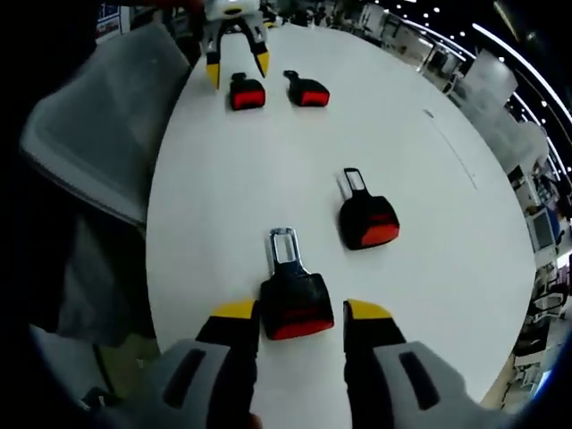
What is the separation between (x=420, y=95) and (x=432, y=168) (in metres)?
0.464

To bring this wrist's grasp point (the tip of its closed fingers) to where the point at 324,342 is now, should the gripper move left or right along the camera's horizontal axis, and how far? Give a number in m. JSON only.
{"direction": "right", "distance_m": 0.023}

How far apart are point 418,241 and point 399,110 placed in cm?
31.7

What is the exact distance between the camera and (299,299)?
11.1cm

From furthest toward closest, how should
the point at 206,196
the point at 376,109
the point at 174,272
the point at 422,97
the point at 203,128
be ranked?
the point at 422,97
the point at 376,109
the point at 203,128
the point at 206,196
the point at 174,272

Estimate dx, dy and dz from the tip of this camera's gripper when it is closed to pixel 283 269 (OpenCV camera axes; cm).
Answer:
(-1.0, -2.6, 0.5)

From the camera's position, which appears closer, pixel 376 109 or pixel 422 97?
pixel 376 109

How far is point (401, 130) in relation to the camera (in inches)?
11.08

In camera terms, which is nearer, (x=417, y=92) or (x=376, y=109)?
(x=376, y=109)

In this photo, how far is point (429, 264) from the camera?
176mm

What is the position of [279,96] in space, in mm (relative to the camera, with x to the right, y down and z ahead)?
(-21, -200, 262)

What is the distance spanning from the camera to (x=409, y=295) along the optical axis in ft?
0.517

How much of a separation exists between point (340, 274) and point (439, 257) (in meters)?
0.145

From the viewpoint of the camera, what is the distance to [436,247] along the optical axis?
0.615ft

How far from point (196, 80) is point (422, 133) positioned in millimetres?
481

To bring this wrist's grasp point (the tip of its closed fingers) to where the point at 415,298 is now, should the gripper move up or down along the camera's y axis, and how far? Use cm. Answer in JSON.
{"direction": "down", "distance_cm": 2.4}

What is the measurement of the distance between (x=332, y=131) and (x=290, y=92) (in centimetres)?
11.3

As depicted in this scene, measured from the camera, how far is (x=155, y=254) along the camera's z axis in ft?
0.456

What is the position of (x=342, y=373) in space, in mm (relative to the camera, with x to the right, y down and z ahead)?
(44, 136, 121)

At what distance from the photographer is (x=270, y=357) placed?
0.397ft

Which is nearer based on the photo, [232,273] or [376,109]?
[232,273]

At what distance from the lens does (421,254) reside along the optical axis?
0.180 m

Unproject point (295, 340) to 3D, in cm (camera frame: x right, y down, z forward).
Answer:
(0.2, 9.8, 13.0)

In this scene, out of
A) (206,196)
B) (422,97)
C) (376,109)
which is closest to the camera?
(206,196)

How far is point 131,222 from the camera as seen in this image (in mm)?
143

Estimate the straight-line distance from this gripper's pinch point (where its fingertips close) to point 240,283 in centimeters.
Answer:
5.0

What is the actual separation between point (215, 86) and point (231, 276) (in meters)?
0.284
